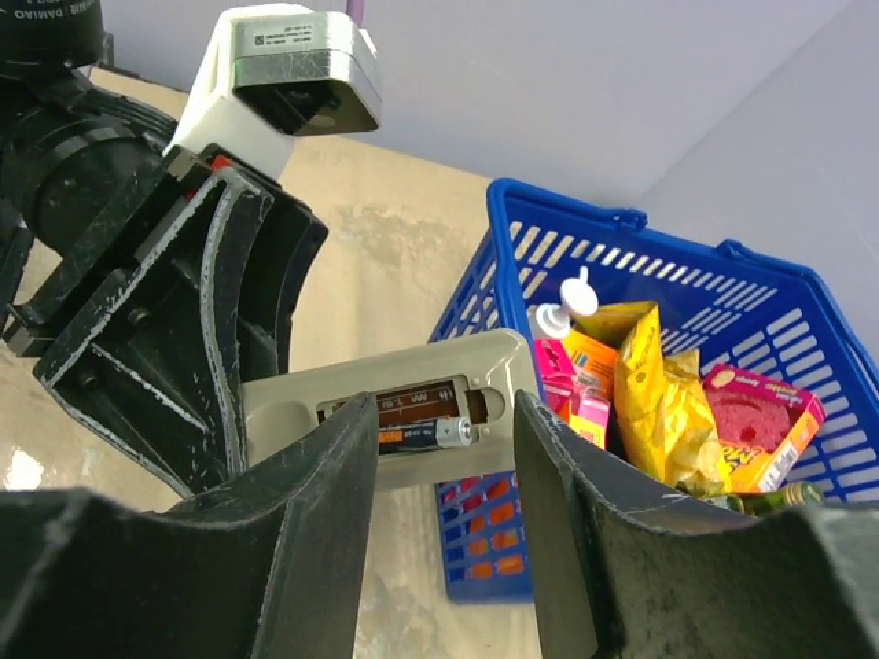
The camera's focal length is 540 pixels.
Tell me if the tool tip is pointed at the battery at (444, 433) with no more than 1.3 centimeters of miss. No
